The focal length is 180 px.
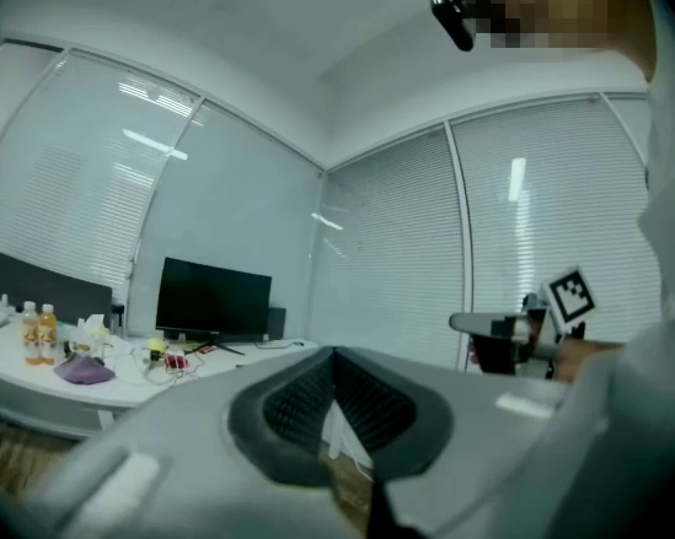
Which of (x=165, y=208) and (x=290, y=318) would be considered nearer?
(x=165, y=208)

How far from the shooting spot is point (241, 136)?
3.881ft

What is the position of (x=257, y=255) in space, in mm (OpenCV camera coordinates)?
(-623, -102, 1364)

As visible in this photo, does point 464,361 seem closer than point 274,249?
Yes

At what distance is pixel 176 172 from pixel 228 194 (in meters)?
0.393

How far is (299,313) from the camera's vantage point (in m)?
1.687

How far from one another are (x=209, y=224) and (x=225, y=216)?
13.0cm

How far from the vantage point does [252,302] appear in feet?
3.743

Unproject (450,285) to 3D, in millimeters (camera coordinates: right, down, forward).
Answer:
(616, 92, 938)

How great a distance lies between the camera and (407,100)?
120.4 centimetres

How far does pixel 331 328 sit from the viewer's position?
55.12 inches

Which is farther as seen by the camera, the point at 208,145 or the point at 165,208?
the point at 208,145

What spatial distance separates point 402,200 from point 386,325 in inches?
32.59

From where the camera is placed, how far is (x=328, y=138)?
1.945 m

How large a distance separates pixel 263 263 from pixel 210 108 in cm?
134.0

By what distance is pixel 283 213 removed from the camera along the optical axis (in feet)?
5.060

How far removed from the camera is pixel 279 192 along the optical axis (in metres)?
1.503

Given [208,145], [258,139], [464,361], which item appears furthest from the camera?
[258,139]

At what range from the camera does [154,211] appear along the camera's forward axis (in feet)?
2.591

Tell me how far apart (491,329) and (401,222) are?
42.62 inches

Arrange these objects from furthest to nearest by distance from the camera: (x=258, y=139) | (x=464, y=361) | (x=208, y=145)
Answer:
(x=258, y=139) → (x=208, y=145) → (x=464, y=361)

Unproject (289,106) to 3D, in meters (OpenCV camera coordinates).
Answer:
(-0.477, -1.713, 1.492)

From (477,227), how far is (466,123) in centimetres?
75.1
